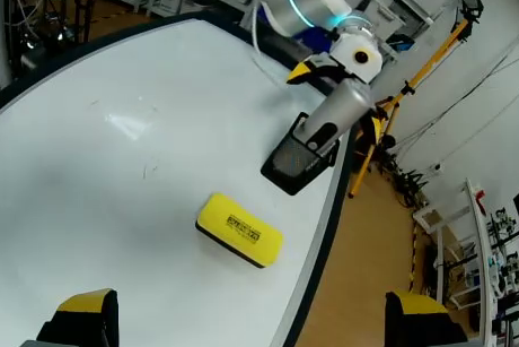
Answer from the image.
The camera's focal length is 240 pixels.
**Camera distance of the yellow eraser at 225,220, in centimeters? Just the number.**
29.5

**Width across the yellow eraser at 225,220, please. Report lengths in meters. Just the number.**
0.054

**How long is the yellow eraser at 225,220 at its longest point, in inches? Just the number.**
4.4

